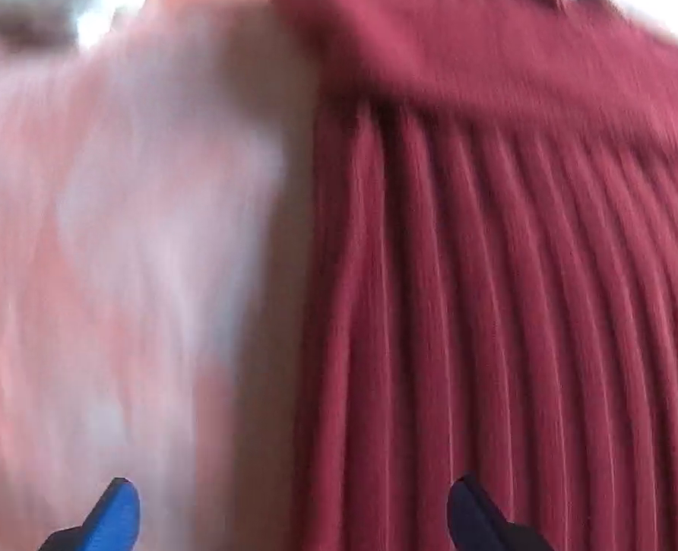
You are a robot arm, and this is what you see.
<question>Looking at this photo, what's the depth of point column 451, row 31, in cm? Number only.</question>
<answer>28.7</answer>
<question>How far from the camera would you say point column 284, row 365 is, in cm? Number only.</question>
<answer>17.4</answer>
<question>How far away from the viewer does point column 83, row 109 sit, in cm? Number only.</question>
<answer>25.6</answer>
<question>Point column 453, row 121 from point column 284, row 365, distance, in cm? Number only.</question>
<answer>15.5</answer>
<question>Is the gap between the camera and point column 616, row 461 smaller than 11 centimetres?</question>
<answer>no</answer>
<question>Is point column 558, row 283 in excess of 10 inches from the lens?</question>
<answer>no</answer>
